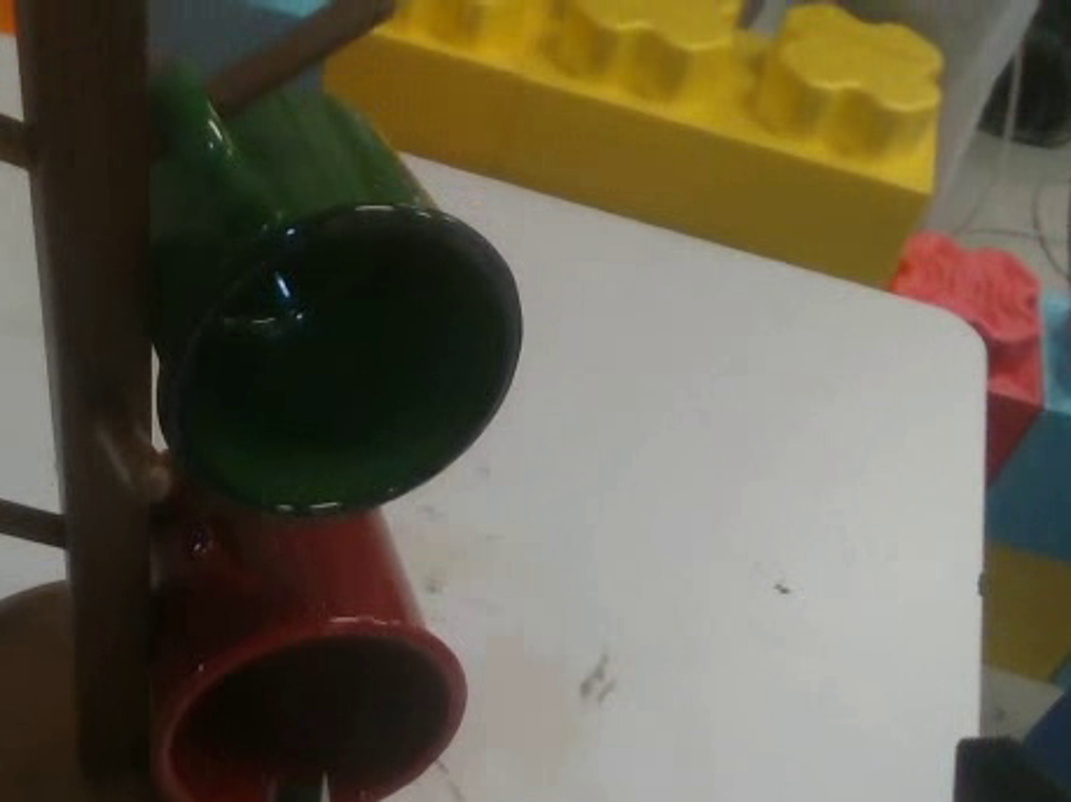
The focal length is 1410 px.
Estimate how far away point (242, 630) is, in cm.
40.1
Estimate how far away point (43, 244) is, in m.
0.322
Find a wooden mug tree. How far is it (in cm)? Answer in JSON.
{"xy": [24, 796], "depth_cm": 48.6}
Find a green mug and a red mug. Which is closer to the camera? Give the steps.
Green mug: pixel (335, 321), depth ~ 39.3 cm
Red mug: pixel (298, 667), depth ~ 49.5 cm
Comparison: 39.3 < 49.5
Closer: green mug
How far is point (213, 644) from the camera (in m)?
0.403
